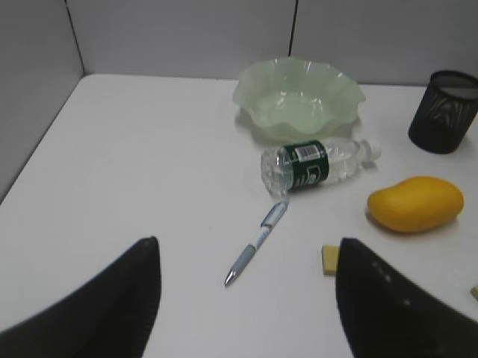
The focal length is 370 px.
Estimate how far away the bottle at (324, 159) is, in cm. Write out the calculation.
Real span ≈ 17.5 cm
Edge pixels: (261, 176), (378, 146)
Span in pixels = sqrt((378 - 261)^2 + (176 - 146)^2) = 121 px
Distance from the camera = focal length * real span / span in pixels = 370 * 17.5 / 121 = 53.5 cm
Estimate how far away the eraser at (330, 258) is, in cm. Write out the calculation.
Real span ≈ 3.4 cm
Edge pixels: (330, 246), (330, 275)
Span in pixels = 275 - 246 = 29 px
Distance from the camera = focal length * real span / span in pixels = 370 * 3.4 / 29 = 43.4 cm
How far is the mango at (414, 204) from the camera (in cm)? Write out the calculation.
Real span ≈ 10.6 cm
Edge pixels: (376, 220), (457, 188)
Span in pixels = sqrt((457 - 376)^2 + (220 - 188)^2) = 87 px
Distance from the camera = focal length * real span / span in pixels = 370 * 10.6 / 87 = 45.1 cm
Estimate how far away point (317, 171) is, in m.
0.487
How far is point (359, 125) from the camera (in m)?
0.627
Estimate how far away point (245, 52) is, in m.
0.681
